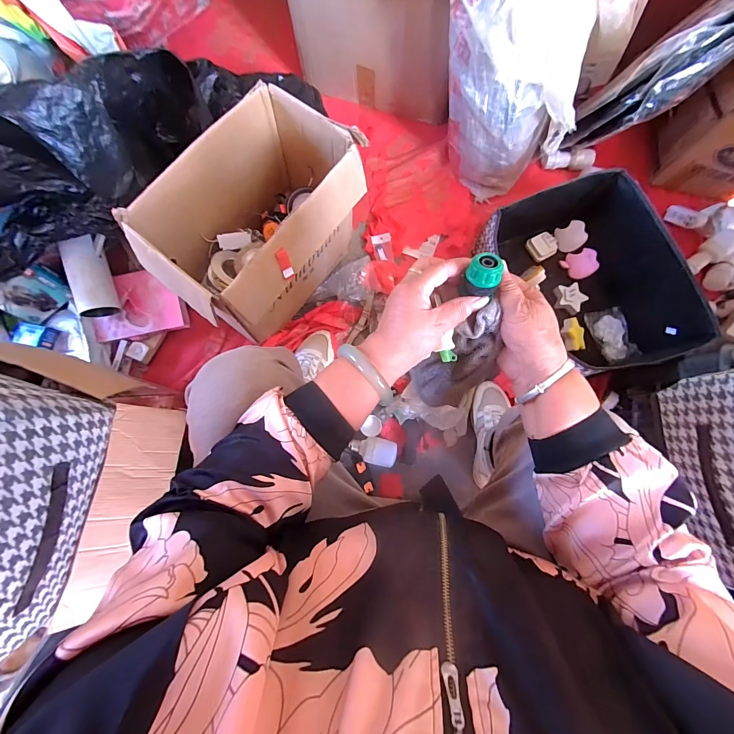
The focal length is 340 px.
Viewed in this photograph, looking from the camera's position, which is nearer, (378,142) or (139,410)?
(139,410)

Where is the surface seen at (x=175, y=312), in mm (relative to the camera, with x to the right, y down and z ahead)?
(-440, -125, 783)

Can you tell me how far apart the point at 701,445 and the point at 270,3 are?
1.54 meters

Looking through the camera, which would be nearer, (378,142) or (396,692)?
(396,692)

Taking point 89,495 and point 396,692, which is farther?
point 89,495

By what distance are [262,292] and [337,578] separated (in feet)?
1.51

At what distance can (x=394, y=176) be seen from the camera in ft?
3.08

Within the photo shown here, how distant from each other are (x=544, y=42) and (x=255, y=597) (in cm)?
91.8

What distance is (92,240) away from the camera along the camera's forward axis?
732 mm

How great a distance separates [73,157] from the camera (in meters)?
0.60

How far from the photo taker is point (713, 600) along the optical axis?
239 mm

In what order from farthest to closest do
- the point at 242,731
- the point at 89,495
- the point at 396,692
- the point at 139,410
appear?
the point at 139,410 > the point at 89,495 > the point at 396,692 > the point at 242,731

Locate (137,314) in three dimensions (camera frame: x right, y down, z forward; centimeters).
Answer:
(-54.1, -12.5, 80.5)

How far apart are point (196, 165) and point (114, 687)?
68.2cm

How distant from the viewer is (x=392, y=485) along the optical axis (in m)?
0.80

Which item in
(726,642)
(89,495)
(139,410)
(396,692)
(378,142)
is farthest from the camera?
(378,142)

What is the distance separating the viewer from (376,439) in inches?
29.84

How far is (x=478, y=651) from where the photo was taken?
192mm

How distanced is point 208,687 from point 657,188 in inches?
54.18

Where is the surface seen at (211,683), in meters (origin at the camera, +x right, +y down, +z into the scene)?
(-0.070, 0.143, 0.154)

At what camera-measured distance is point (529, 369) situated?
32.3cm

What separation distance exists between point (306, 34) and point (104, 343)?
2.897 ft

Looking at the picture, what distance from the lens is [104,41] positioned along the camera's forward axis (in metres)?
0.77
